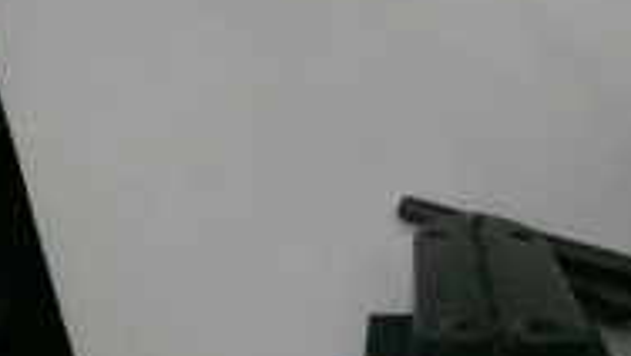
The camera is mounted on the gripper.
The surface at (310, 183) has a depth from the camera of 13.0 centimeters.
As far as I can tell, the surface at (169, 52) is 15.6 centimeters from the camera.
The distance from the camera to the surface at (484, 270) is 8.4 centimeters.
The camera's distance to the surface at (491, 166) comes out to 12.2 centimeters.
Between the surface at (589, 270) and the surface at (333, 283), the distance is 4.0 centimeters.
